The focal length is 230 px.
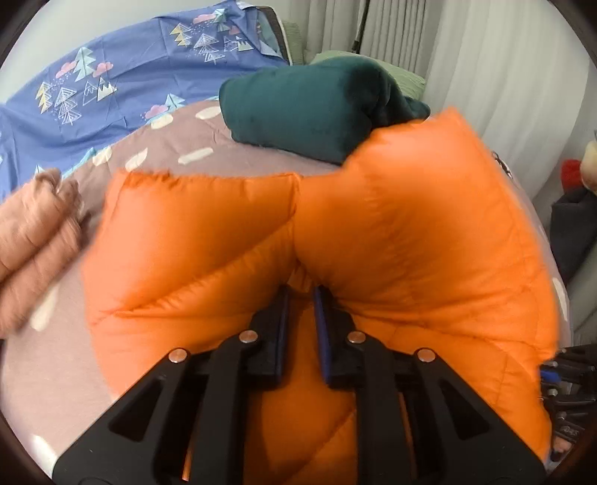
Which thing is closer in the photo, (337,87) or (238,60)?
(337,87)

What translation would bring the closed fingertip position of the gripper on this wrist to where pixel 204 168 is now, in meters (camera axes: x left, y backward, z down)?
(0.149, -0.200, -0.145)

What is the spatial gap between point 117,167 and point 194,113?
238 millimetres

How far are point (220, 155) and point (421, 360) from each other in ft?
1.27

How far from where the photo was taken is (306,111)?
235 mm

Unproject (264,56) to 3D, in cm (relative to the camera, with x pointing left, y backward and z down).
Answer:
(15.3, -77.4, -80.5)

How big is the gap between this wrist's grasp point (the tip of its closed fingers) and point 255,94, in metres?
0.28

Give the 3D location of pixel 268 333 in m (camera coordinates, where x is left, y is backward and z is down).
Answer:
(0.012, -0.082, 0.036)

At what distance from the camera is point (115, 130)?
0.53 meters

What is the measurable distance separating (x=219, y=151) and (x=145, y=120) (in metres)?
0.50

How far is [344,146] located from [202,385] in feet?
0.81

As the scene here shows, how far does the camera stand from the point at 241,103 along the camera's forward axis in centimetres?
29.5

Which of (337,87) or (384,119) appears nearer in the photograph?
(337,87)

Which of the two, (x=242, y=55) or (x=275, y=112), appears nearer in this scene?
(x=275, y=112)

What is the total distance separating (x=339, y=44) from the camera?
0.90 meters

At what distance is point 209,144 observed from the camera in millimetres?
394

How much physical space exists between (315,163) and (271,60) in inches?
35.17

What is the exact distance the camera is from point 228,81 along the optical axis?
1.046ft

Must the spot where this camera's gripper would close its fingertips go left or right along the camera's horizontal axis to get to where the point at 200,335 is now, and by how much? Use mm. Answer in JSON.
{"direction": "left", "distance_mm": 40}

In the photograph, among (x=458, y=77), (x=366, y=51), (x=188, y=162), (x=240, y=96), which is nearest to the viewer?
(x=240, y=96)

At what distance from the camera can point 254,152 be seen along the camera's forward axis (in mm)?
330

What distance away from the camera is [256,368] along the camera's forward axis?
0.07m

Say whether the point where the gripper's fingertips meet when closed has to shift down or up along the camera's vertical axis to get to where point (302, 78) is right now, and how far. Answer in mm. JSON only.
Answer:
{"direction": "up", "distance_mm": 231}

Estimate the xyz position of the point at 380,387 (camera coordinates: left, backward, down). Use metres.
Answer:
(-0.024, -0.054, 0.044)

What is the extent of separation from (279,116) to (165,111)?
2.115 ft

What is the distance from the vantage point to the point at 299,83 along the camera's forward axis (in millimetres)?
234

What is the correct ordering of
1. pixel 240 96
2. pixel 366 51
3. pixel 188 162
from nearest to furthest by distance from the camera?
pixel 240 96
pixel 188 162
pixel 366 51
